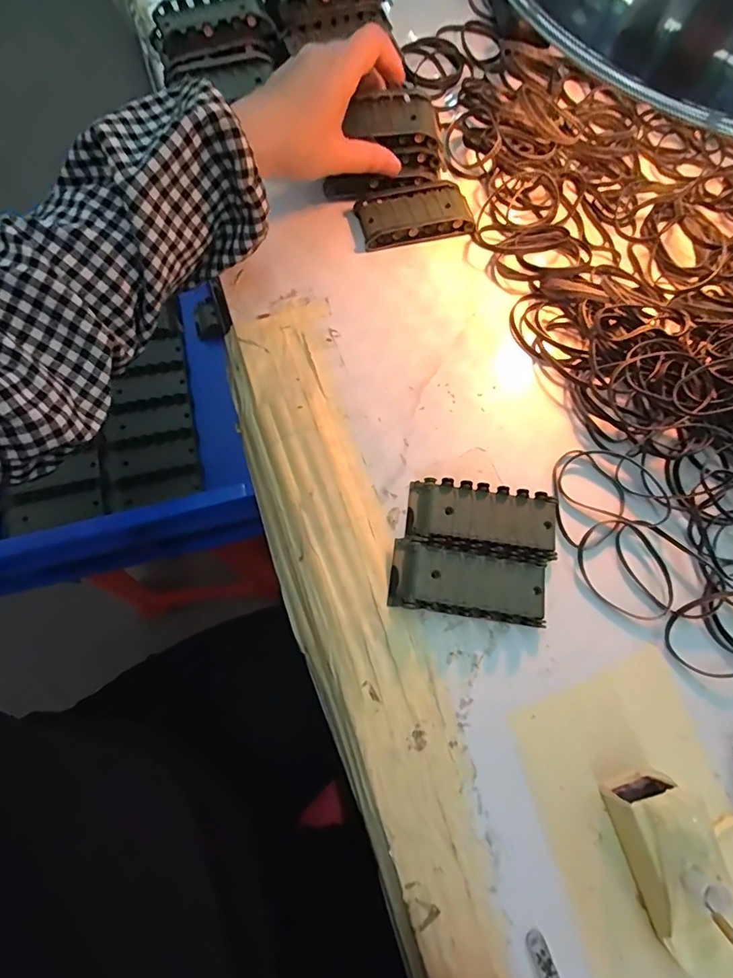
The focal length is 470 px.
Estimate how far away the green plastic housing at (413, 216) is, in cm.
39.3
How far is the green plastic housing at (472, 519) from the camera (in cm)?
31.0
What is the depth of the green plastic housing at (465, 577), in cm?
29.7
